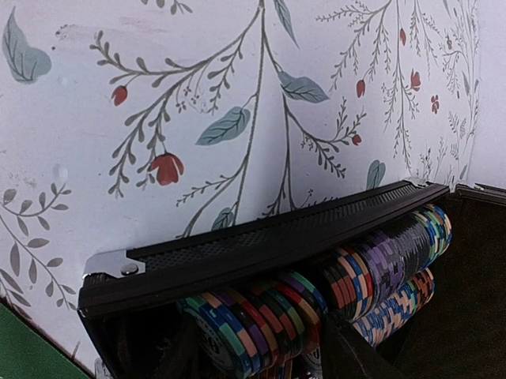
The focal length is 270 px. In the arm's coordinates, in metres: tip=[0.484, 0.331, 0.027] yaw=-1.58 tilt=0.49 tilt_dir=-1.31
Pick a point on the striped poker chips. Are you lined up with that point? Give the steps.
Striped poker chips: pixel (379, 260)
Where the gripper would land: (258, 325)
Offset right in the picture ≈ 0.057 m
Offset up in the picture ≈ 0.015 m
Picture right, in the arm's axes = (cos(yaw), sin(yaw)) = (cos(-1.58), sin(-1.58)) = (-0.009, -1.000)
Picture up, in the arm's axes = (-sin(yaw), cos(yaw)) = (1.000, -0.009)
Move = offset right · picture right + offset up · picture up = 0.057 · (-0.009, -1.000) + 0.015 · (1.000, -0.009) = (0.014, -0.057) m
New position = tip + move = (0.484, 0.331) + (0.014, -0.057) = (0.498, 0.274) m
Distance to move = √(0.014² + (-0.057)²) = 0.059 m
Lined up (within 0.02 m)? 0.059 ≥ 0.02, so no
